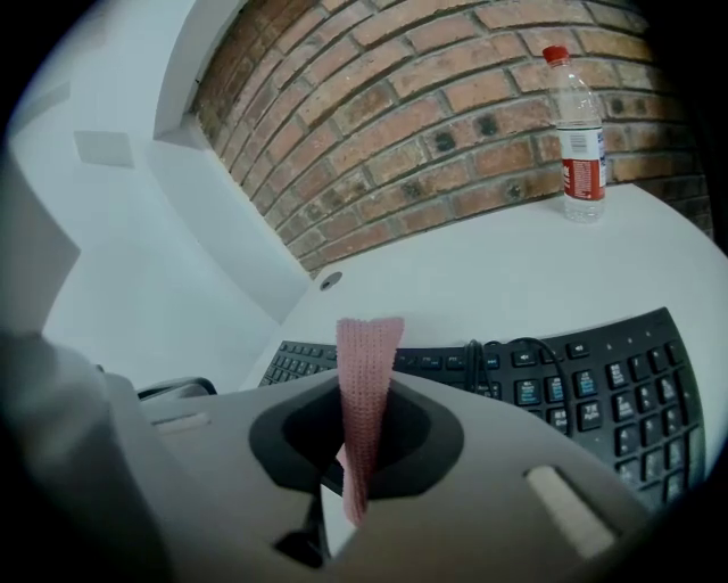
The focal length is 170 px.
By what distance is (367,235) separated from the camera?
1.331 feet

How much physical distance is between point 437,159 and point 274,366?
0.433 meters

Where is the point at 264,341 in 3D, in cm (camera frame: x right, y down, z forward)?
(-30.5, 16.4, 46.9)

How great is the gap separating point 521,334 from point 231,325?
0.591m

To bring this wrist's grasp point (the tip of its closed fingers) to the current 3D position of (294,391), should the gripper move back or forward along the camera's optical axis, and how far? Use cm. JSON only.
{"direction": "back", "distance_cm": 3.8}

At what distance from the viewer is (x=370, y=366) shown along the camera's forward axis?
71 mm

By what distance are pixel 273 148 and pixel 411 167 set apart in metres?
0.325

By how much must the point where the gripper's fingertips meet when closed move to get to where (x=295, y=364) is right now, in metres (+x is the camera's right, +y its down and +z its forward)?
(-0.083, 0.049, 0.098)

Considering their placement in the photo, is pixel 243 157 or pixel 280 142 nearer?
pixel 280 142

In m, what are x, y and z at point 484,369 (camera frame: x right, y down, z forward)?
(0.079, 0.054, 0.093)

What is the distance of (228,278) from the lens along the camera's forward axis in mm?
405

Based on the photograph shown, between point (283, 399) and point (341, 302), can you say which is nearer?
point (283, 399)

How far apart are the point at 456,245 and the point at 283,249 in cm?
50.9

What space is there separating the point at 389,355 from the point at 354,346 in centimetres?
1.7

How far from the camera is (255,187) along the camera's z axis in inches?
16.03

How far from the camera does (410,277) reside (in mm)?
267

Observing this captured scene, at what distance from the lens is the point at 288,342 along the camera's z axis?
0.839 ft

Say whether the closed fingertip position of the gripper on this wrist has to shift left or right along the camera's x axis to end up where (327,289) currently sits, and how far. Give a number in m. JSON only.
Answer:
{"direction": "left", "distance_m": 0.081}

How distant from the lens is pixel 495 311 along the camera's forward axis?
0.489ft

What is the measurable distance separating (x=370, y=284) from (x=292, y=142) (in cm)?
35.7

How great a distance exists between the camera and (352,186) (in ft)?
1.097

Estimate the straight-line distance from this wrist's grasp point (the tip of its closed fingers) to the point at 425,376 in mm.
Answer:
55

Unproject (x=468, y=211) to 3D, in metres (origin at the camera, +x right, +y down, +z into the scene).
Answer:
(0.201, -0.147, 0.287)

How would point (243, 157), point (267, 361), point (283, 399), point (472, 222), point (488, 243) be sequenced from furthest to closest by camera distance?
point (243, 157)
point (267, 361)
point (472, 222)
point (488, 243)
point (283, 399)

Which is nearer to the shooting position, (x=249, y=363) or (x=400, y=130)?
(x=400, y=130)

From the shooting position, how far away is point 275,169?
0.353 meters

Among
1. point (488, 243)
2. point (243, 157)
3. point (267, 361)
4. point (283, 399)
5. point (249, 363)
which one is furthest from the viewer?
point (249, 363)
